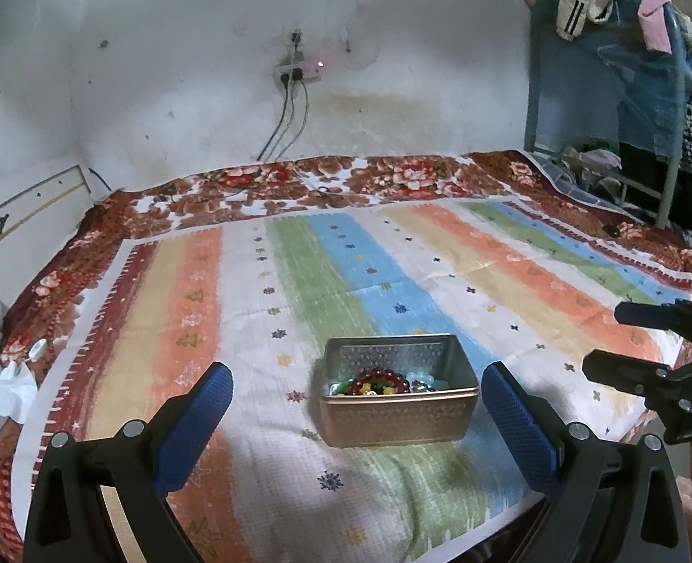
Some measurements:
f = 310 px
How far apart are the spot at [562, 274] and the striped bed cover at [451, 270] in real space, point to point (inches)? Answer: 11 inches.
What distance separates the spot at [183, 41] from the camera (inches)? Answer: 31 inches.
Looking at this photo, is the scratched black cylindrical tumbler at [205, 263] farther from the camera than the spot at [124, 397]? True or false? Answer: Not in this picture.
What's the camera depth reading for the spot at [114, 228] (inches)? Answer: 31 inches.
